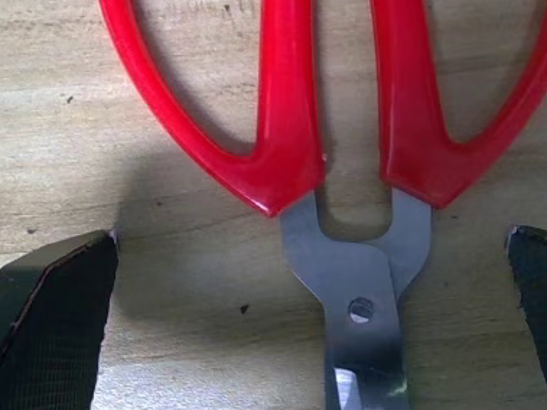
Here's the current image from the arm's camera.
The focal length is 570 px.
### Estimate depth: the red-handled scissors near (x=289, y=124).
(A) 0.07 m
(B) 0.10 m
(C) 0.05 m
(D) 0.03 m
B

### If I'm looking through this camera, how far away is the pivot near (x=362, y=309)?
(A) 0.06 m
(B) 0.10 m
B

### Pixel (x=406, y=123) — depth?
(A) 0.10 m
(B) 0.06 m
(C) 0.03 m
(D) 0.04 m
A

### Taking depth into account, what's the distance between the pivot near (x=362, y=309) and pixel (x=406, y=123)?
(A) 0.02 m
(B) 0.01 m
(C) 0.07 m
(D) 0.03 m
D

